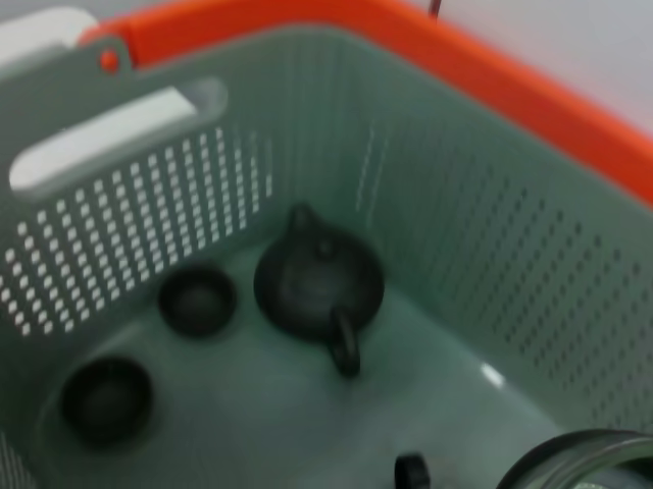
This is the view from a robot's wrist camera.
How far off is the point at x=201, y=463 from whoever took this picture? 34.0 cm
Determine whether the point at x=486, y=341 is positioned at a distance of less than 75 cm from the camera. Yes
the point at x=115, y=89 further from lens than the point at x=330, y=240 No
Estimate the camera's range to the point at x=55, y=445. 33.9 cm
how far away is the point at x=393, y=129 from the camera in this shot 34.9 cm
Say the depth of the point at x=246, y=67. 32.3 cm
